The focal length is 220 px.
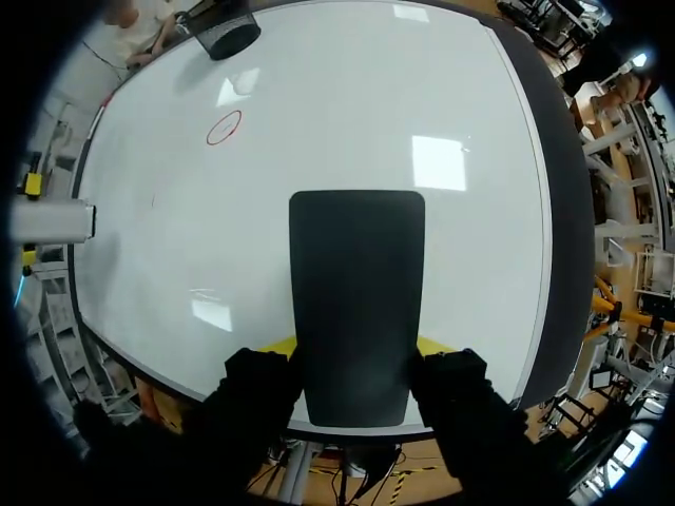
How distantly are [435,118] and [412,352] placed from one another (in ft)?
0.64

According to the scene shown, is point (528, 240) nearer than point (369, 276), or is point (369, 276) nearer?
point (369, 276)

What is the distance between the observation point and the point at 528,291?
170mm

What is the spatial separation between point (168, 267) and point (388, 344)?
23.7cm

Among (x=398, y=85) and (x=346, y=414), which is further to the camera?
(x=398, y=85)

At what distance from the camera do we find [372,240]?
3.03 inches

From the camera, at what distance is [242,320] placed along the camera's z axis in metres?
0.18

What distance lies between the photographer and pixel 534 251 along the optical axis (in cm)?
16.9

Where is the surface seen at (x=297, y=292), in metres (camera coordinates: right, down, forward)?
(-0.020, 0.014, 0.081)

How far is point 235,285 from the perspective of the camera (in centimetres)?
17.8

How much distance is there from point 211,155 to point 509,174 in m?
0.30

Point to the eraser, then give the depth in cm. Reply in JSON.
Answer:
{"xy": [358, 306], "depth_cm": 8.0}

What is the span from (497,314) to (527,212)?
107mm

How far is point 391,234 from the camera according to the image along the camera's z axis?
7.7cm

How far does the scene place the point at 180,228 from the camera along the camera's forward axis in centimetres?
17.9

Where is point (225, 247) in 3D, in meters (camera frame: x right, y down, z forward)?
(-0.114, -0.006, 0.178)

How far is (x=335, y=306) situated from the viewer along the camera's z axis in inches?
3.17
